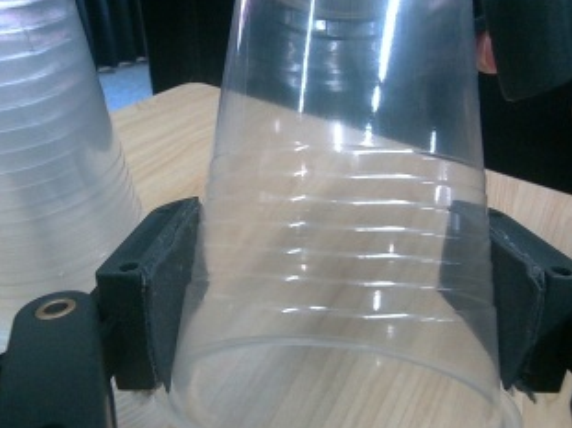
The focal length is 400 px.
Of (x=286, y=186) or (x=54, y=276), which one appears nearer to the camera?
(x=286, y=186)

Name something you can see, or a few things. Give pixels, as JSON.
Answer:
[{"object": "clear ribbed plastic cup", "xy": [343, 250]}]

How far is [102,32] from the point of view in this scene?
2.104 meters

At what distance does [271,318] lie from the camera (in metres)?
0.085

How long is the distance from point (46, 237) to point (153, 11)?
53.16 inches

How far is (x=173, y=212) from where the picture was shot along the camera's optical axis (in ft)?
0.315

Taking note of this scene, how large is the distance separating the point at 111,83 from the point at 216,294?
2.301m

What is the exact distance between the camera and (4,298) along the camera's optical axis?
0.116 meters

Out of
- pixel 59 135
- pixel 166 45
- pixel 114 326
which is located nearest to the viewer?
pixel 114 326

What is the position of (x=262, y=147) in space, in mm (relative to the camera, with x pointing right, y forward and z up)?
(-5, 91, 15)

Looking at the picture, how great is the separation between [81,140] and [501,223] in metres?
0.109

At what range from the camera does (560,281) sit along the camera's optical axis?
68 millimetres

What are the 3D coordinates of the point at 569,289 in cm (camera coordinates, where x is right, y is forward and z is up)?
(5.0, 6.9, -1.3)

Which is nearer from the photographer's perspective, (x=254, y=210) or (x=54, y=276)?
(x=254, y=210)

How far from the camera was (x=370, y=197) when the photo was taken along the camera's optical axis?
0.282 feet

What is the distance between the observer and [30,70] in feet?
0.307

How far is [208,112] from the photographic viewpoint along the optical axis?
482 mm

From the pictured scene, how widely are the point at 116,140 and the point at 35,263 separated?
0.142ft
